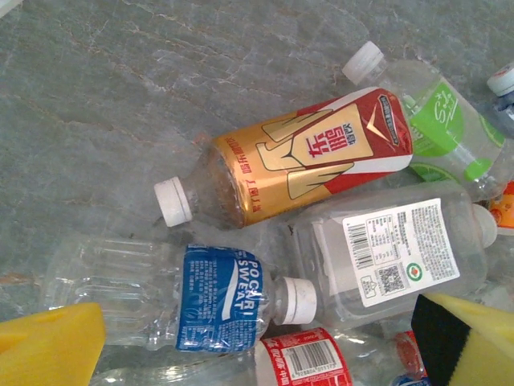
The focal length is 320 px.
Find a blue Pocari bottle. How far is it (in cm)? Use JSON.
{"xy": [193, 297], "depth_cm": 17.7}
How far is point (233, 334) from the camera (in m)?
0.184
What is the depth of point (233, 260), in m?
0.194
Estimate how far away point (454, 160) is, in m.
0.249
